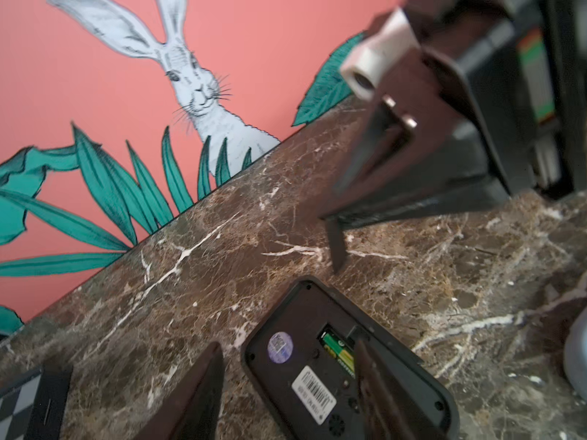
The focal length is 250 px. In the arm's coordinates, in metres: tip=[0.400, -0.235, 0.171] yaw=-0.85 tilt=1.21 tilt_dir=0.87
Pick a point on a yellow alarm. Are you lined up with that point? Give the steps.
Yellow alarm: at (324, 304)
Going straight down, the gripper lands at: (345, 395)
Gap right in the image ≈ -0.008 m
Gap up in the image ≈ 0.063 m
Image right, in the arm's axes = (cos(yaw), sin(yaw)) = (cos(-0.85), sin(-0.85)) = (0.660, -0.751)
Image up, in the arm's axes = (-sin(yaw), cos(yaw)) = (0.751, 0.660)
Move = gap right · image right + gap up · image up = -0.008 · (0.660, -0.751) + 0.063 · (0.751, 0.660) = (0.042, 0.048) m
New position = tip + move = (0.400, -0.235) + (0.042, 0.048) = (0.442, -0.187) m
Length of the move = √(0.042² + 0.048²) = 0.064 m
Lined up (within 0.02 m)? 0.064 ≥ 0.02, so no
